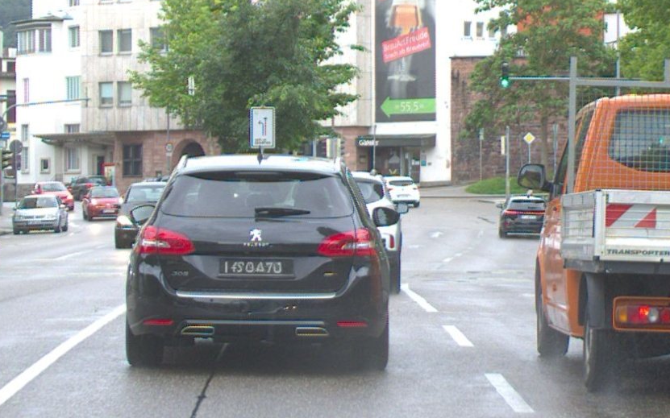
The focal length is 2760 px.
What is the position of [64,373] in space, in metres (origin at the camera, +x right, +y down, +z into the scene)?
(-1.67, 1.01, 17.09)

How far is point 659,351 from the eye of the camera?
16.4 metres

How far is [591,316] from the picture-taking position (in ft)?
60.9

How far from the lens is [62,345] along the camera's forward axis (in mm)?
19297

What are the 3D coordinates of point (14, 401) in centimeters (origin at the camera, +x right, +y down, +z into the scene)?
(-179, 107, 1540)

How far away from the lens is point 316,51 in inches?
2289

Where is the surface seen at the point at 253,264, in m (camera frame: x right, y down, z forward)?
(-0.52, 0.35, 17.47)

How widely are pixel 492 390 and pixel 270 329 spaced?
1762 millimetres

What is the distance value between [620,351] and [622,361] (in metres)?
0.66

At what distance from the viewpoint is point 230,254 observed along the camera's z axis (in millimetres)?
17075

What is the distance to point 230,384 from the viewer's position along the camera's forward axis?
16927mm

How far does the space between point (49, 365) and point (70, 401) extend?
2.59 metres

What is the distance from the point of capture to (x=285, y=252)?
17.4 metres

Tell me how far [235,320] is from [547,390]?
7.10 feet

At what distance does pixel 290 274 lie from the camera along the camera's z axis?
57.1 feet

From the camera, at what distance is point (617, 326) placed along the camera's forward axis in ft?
58.8
